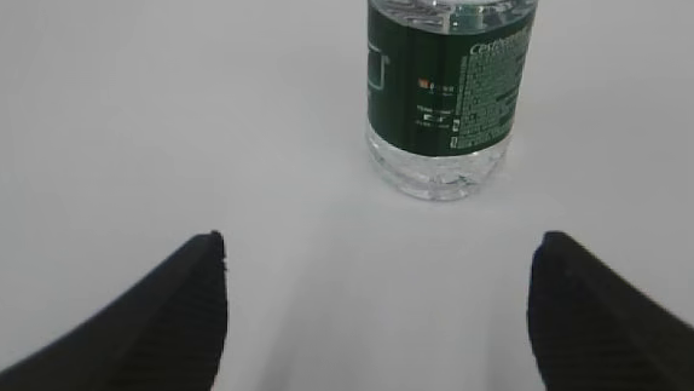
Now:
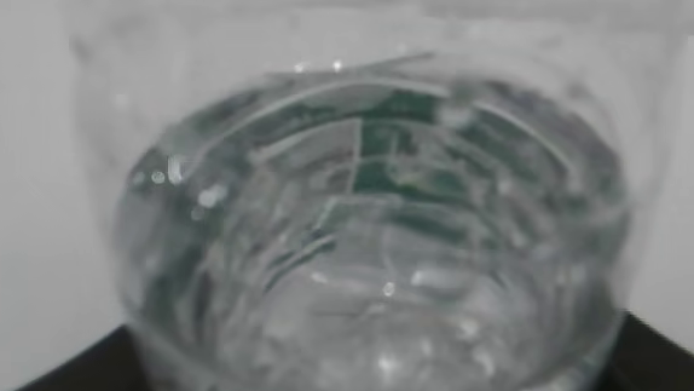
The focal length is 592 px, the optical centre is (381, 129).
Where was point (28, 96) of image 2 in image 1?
out of view
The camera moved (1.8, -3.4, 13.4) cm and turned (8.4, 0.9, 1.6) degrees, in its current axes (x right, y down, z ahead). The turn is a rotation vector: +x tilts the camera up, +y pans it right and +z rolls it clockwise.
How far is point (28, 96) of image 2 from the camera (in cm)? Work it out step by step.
In image 1: out of view, so can't triangulate
Depth ≈ 26.2 cm
